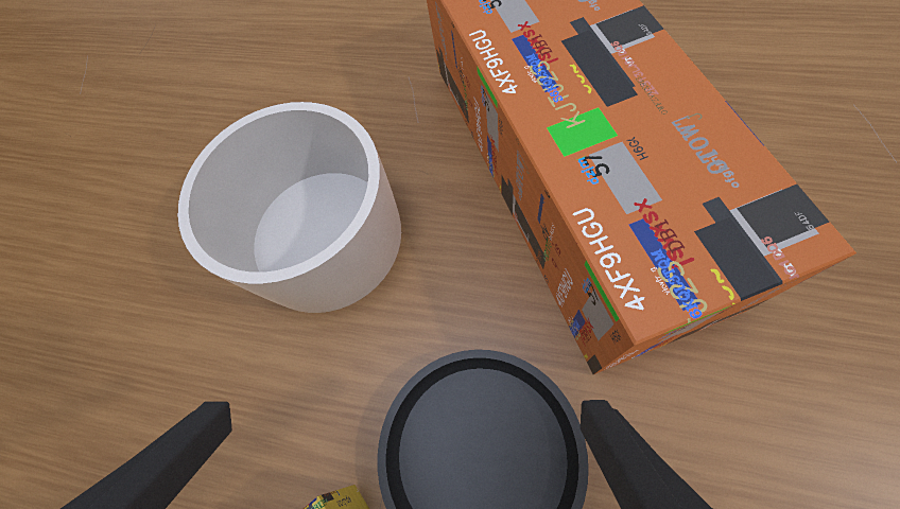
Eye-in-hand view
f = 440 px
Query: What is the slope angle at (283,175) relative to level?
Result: 86°.
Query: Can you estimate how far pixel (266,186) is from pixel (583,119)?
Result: 16.0 centimeters.
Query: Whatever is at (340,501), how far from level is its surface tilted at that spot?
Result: 90°.
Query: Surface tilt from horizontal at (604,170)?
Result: 0°.
